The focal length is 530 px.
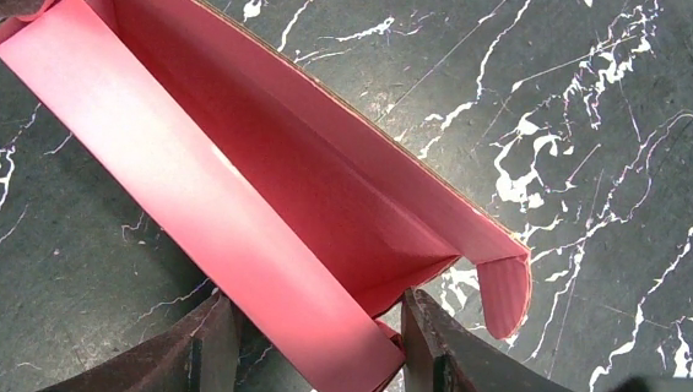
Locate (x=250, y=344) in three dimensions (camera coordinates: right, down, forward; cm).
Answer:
(-3.7, 5.8, 20.3)

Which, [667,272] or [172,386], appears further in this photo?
[667,272]

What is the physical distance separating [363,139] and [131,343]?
0.418 ft

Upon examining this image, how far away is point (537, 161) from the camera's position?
245 millimetres

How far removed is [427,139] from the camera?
233 millimetres

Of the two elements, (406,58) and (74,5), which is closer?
(74,5)

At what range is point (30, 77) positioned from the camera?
121 millimetres

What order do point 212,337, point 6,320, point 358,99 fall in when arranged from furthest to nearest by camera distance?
point 358,99 > point 6,320 > point 212,337

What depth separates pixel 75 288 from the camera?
191mm

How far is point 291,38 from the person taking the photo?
223mm

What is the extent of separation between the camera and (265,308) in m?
0.13

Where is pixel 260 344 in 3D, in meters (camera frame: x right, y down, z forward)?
(-0.034, 0.058, 0.204)

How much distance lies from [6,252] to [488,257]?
16.6 centimetres

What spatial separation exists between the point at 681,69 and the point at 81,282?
11.61 inches

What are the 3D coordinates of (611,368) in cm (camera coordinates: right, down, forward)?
(12.4, 8.1, 24.1)

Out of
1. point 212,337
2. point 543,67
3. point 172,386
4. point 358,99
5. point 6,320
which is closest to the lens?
point 172,386

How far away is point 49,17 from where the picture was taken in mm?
122

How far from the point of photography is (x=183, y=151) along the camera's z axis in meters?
0.12

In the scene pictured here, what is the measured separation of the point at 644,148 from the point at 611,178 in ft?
0.08

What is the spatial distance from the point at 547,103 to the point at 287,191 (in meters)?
0.16

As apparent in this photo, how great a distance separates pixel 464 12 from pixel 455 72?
0.03m

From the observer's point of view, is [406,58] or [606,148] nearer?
[406,58]

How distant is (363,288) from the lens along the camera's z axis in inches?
6.11
